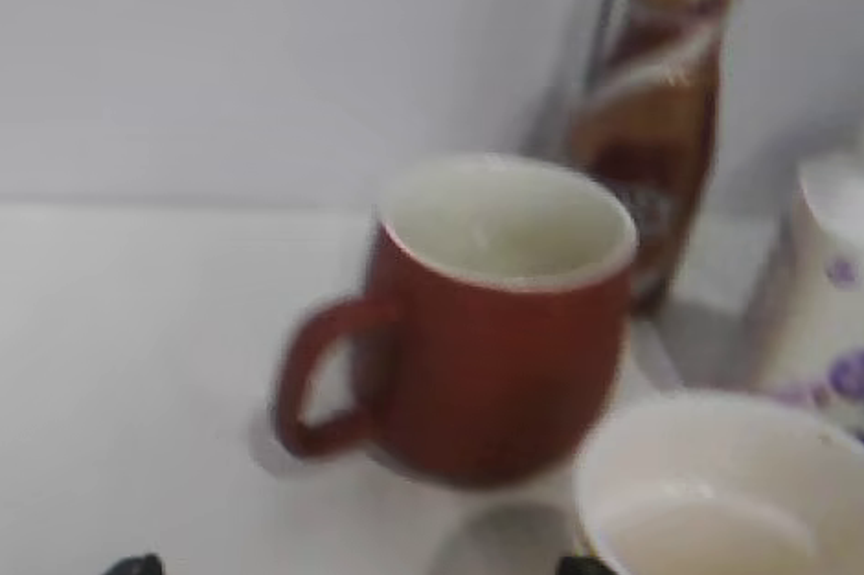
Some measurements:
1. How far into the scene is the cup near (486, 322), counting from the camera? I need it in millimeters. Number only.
252
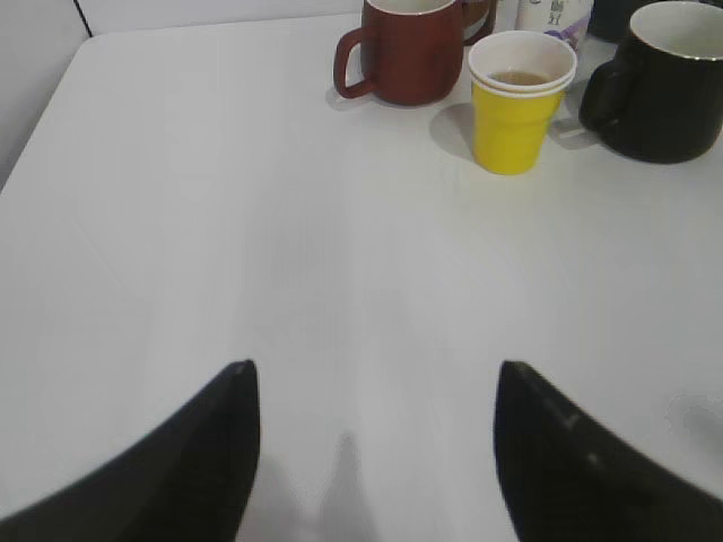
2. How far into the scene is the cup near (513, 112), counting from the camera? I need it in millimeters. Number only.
372
